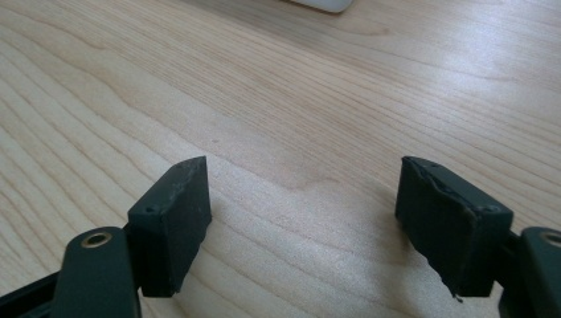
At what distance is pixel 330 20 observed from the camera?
0.162 metres

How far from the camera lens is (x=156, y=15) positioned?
16.5cm

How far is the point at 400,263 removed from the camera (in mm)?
97

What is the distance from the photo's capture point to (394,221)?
0.105 meters

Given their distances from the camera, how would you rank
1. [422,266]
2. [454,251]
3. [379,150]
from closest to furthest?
[454,251], [422,266], [379,150]

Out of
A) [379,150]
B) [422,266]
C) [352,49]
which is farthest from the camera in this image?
[352,49]

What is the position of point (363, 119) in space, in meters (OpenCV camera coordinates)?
(0.037, -0.017, 0.127)

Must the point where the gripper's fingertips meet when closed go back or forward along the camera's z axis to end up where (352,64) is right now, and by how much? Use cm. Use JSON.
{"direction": "forward", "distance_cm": 3.2}

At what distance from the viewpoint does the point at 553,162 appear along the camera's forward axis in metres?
0.116

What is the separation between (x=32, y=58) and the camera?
0.485 ft

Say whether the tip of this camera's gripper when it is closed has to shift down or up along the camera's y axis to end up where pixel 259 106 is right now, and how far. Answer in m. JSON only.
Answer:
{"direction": "up", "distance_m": 0.030}

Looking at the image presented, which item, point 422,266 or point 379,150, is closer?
point 422,266

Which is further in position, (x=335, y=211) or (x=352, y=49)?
(x=352, y=49)

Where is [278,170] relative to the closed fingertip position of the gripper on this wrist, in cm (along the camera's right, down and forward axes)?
(-0.9, -0.2, 0.3)

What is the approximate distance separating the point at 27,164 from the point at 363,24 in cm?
17.4

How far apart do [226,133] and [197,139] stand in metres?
0.013

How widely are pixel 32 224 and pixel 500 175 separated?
0.590ft

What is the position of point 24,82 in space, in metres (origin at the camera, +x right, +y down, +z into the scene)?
(-0.125, -0.037, 0.140)

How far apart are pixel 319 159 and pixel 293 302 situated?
0.054 metres

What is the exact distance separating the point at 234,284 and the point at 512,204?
0.348ft

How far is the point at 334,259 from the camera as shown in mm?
98

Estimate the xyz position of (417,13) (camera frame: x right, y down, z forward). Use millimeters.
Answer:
(79, -83, 164)

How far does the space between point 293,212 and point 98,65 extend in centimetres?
12.4

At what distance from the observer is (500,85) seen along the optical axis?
0.137 meters

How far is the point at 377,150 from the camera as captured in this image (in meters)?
0.119

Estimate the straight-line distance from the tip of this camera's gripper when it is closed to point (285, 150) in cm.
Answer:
1.4

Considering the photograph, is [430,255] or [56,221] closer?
[430,255]
